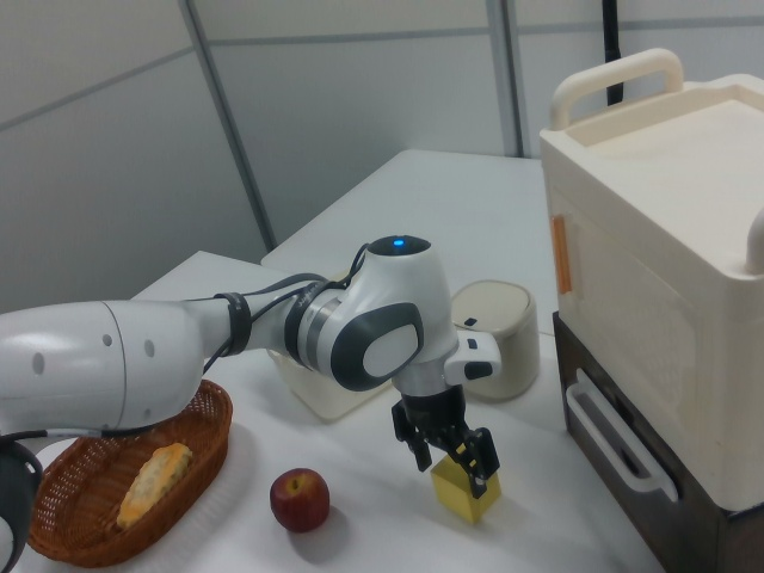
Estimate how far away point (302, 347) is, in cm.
76.1
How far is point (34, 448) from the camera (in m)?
0.546
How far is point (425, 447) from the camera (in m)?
0.959
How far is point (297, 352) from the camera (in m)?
0.774
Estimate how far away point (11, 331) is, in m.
0.539
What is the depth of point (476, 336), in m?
0.855
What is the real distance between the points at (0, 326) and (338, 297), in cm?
32.1
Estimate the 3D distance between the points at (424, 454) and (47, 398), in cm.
53.9
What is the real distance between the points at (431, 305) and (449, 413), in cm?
15.0
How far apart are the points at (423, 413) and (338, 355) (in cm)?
17.5
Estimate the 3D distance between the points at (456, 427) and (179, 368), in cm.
38.2
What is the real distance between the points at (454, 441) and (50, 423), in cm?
47.5
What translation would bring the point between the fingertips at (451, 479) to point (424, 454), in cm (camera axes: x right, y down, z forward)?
-3.4, -2.8, 2.1
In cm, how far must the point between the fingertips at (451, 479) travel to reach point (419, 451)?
5.4
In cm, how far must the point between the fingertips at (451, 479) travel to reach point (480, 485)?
6.1
